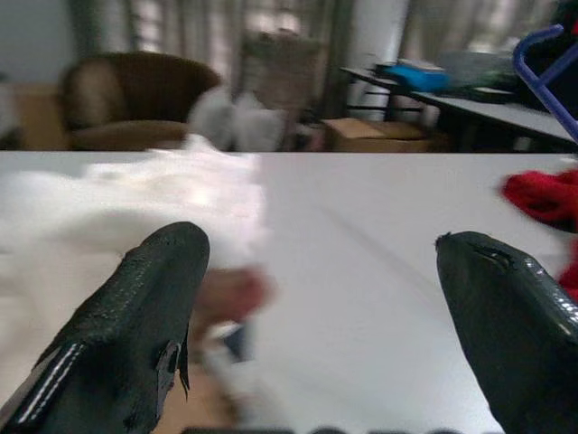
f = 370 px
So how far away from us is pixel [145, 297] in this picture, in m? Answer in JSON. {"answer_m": 0.065}
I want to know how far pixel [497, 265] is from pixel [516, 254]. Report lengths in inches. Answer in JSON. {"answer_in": 0.2}
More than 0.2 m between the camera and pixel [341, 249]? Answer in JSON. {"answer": true}
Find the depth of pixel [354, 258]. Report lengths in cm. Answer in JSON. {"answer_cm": 38.6}
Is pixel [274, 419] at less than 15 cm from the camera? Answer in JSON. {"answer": false}
